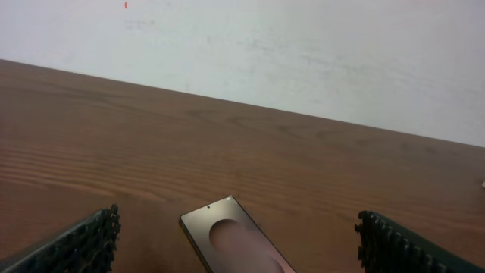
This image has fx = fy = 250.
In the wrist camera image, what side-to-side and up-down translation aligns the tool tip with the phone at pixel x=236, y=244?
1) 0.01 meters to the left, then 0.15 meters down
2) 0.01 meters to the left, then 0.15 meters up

1)

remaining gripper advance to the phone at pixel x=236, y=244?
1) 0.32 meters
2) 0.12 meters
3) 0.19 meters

2)

